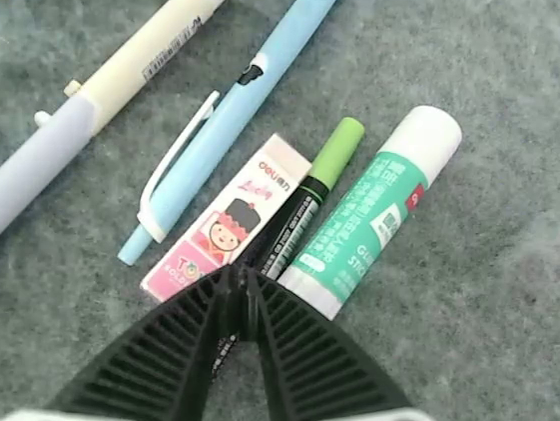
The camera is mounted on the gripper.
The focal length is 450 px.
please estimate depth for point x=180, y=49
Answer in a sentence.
The depth is 15 centimetres.

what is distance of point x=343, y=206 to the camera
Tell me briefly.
14 centimetres from the camera.

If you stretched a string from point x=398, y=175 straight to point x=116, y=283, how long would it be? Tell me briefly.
Looks like 9 centimetres.

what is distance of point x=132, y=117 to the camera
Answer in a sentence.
Point x=132, y=117 sits about 14 centimetres away.

